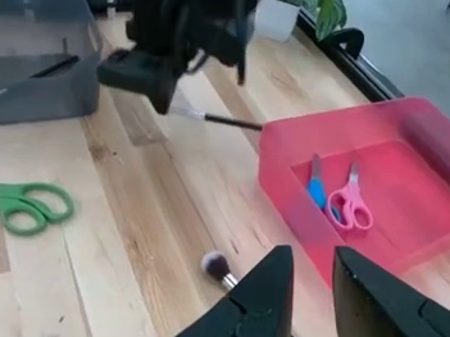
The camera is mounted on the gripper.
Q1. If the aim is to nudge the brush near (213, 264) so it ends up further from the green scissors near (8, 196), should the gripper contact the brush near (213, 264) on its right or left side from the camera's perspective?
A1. left

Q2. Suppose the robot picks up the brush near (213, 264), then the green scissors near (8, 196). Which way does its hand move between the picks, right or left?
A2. left

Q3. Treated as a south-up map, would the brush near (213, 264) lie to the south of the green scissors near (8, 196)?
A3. no

